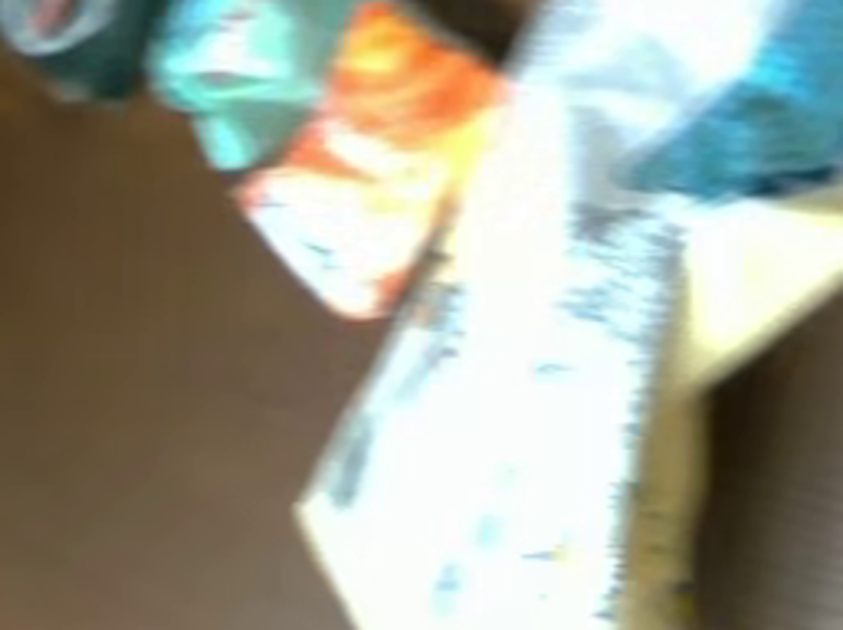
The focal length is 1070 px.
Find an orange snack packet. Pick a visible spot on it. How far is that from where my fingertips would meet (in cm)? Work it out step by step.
Where the fingertips would meet: pixel (418, 573), depth ~ 9.5 cm
Orange snack packet: pixel (346, 205), depth ~ 26.8 cm
Forward = object depth - fingertip depth = 26.8 - 9.5 = 17.3 cm
Right of the fingertips ~ -1.8 cm
Down from the fingertips ~ -2.9 cm
Distance = sqrt(forward**2 + right**2 + down**2) = sqrt(17.3**2 + (-1.8)**2 + (-2.9)**2) = 17.6 cm
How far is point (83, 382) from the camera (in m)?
0.36
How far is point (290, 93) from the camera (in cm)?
27.7
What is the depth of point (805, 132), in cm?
17.3
